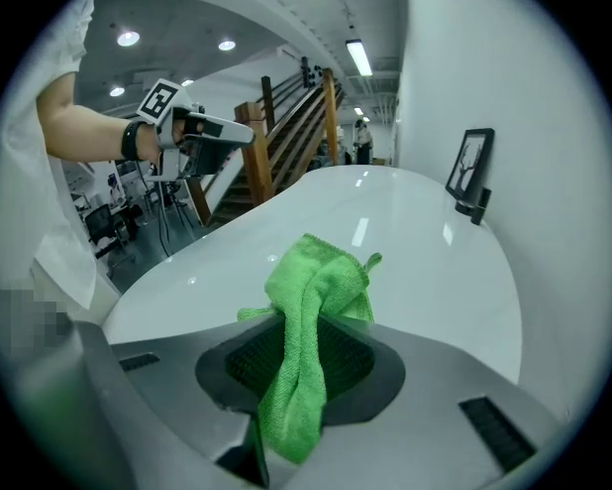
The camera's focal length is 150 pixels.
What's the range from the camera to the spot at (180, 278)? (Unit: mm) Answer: It's about 180 millimetres away.
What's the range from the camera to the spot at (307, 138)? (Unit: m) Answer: The spot at (307, 138) sits about 1.978 metres away.
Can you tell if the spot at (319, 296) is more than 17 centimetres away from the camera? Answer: no
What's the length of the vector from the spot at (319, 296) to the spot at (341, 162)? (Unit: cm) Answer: Roughly 332.4 centimetres.
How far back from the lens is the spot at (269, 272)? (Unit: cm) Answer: That's 17.6 centimetres.
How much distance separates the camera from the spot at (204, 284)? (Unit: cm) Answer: 16.8 centimetres or so.
